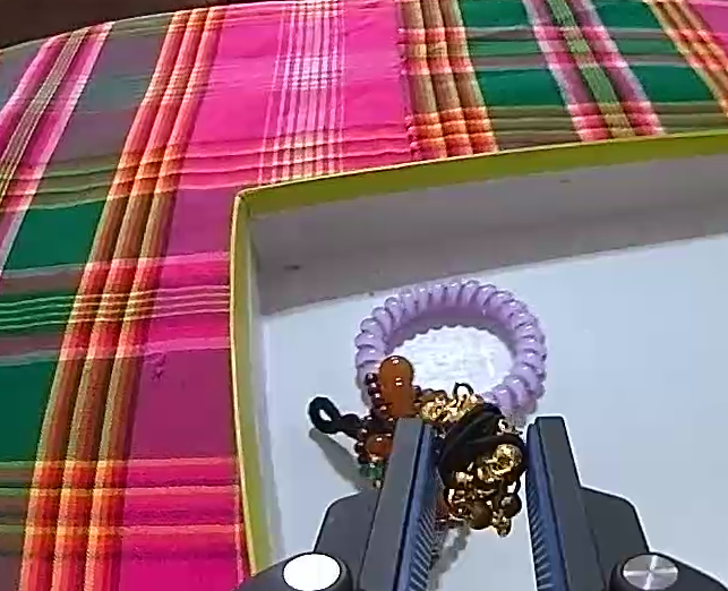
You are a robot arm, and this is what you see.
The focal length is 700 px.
> what depth is the point at (367, 131) at
I need it in mm. Number only.
281
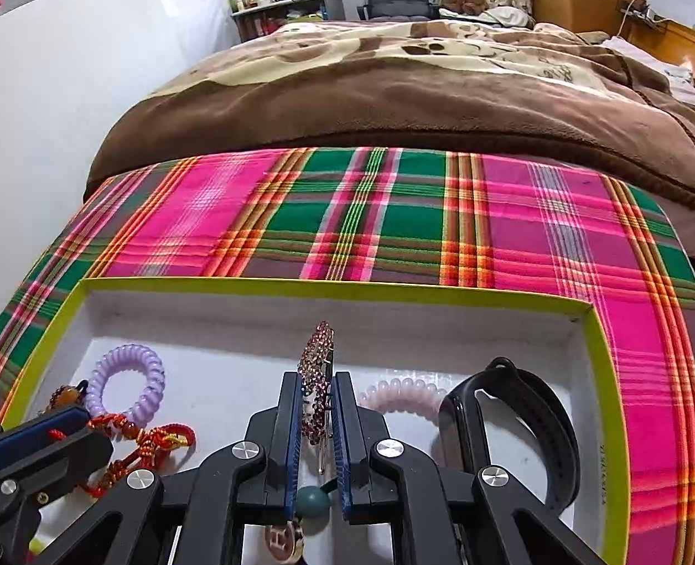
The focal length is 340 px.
> what depth is the point at (159, 244) at
I need it in mm. Number only.
232
